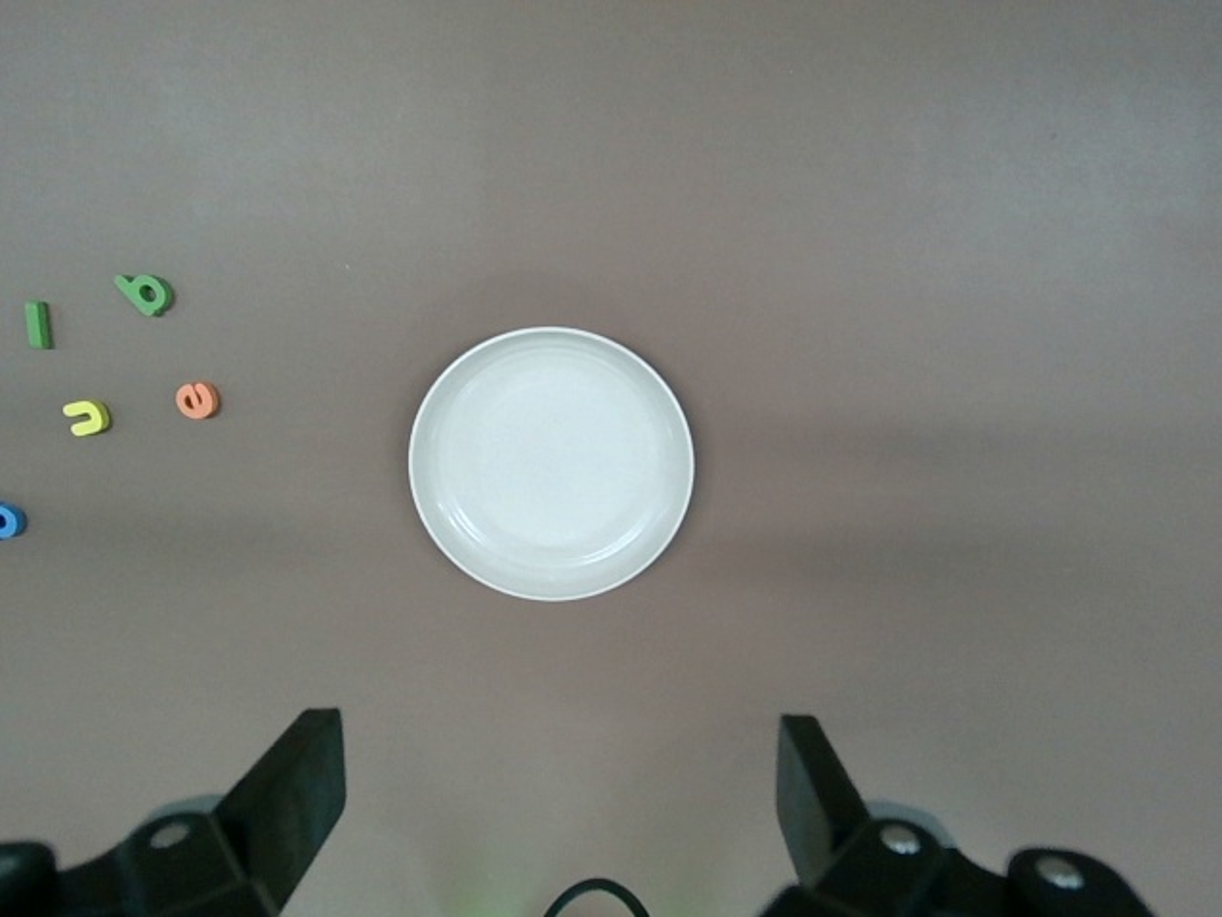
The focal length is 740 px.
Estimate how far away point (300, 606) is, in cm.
56.8
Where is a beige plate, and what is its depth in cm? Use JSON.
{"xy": [552, 463], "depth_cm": 53.6}
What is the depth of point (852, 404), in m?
0.53
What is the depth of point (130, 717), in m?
0.59
